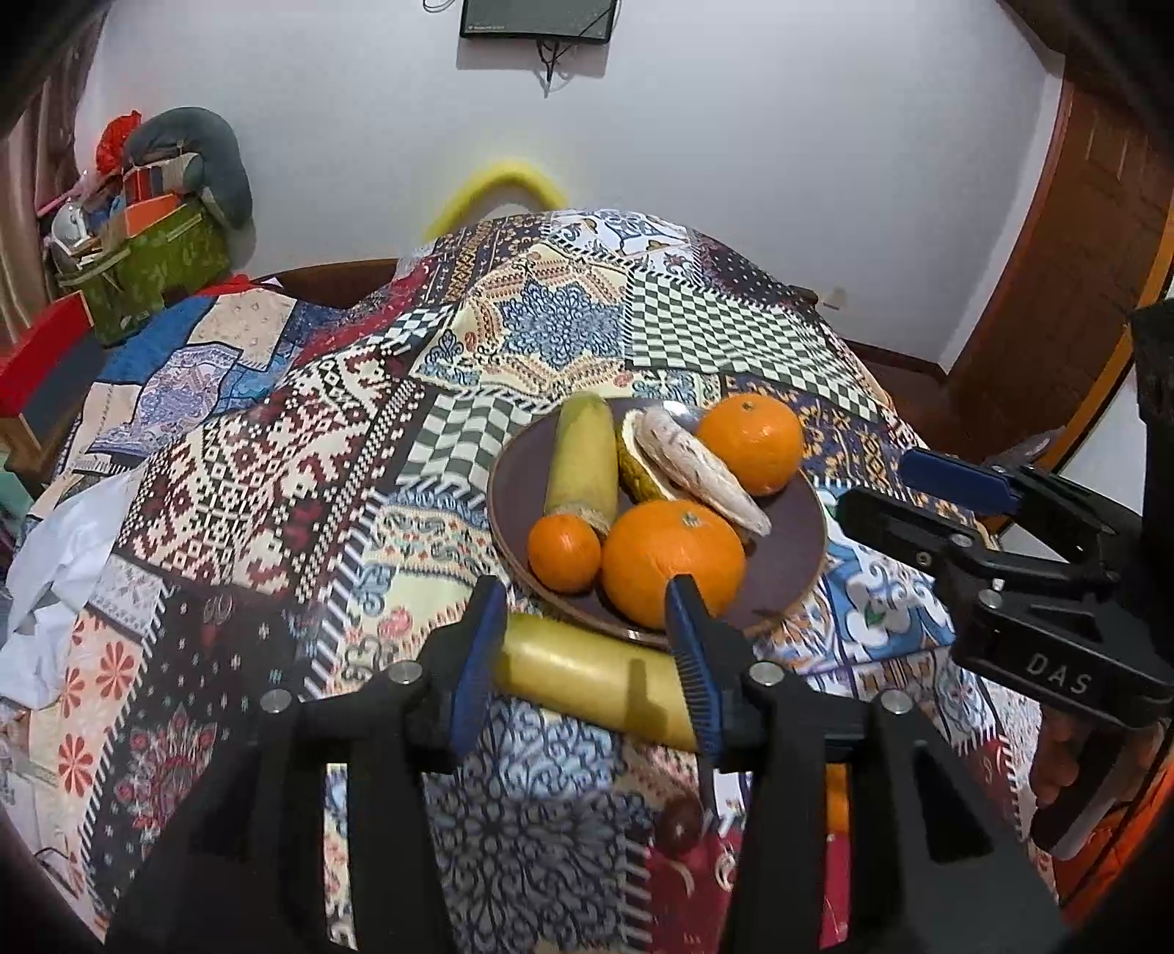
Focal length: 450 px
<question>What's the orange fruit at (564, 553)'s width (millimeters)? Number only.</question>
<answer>31</answer>
